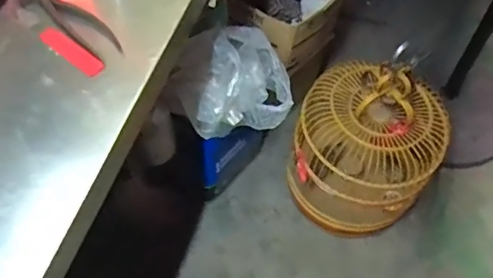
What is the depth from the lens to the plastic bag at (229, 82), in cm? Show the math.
Edge pixels: (178, 86), (290, 86)
True span parallel to the image plane ≈ 21.4 cm
Apparent span = 290 - 178 = 112 px
Focal length ≈ 500 px
Depth = focal length * true span / apparent span = 500 * 21.4 / 112 = 95.5 cm
